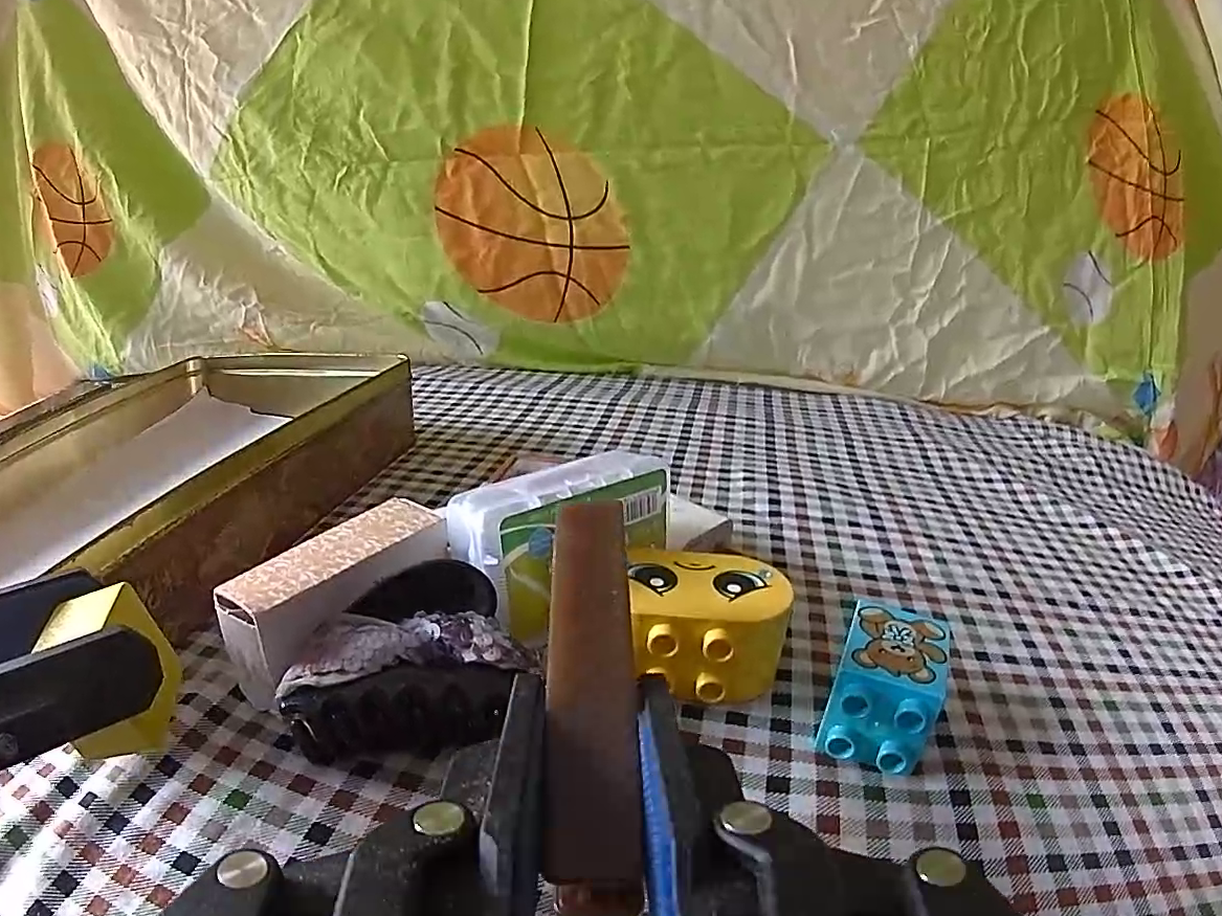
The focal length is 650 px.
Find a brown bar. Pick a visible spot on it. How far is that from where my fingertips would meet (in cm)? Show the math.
Where the fingertips would meet: at (589, 704), depth ~ 12.9 cm
Brown bar: at (590, 843), depth ~ 8.9 cm
Ahead = object depth - fingertip depth = 8.9 - 12.9 = -4.0 cm
Right of the fingertips ~ 0.0 cm
Down from the fingertips ~ 1.1 cm
Straight-line distance = sqrt(ahead**2 + right**2 + down**2) = sqrt((-4.0)**2 + 0.0**2 + 1.1**2) = 4.1 cm
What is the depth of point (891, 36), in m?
0.348
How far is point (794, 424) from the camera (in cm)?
43.2
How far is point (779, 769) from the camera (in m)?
0.164
